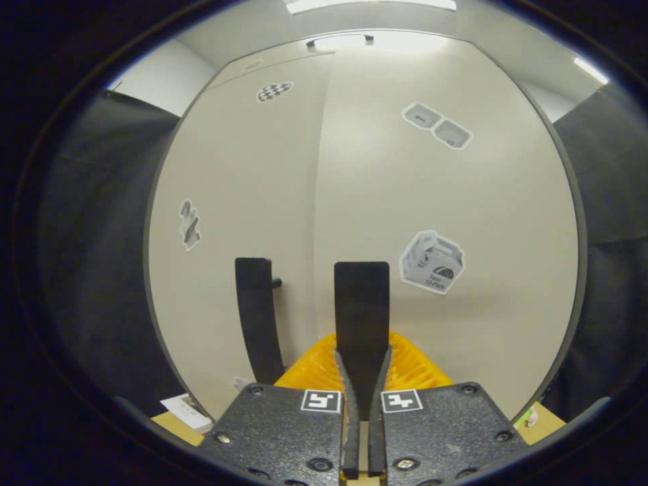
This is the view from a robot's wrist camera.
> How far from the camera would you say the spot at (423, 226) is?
0.146 metres
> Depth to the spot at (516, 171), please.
0.124 metres
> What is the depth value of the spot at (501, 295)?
0.123 metres
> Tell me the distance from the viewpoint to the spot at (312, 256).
0.171 metres
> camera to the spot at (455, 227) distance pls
0.139 metres
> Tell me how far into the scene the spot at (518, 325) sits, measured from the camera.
0.114 metres
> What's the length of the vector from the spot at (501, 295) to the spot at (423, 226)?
0.092 metres
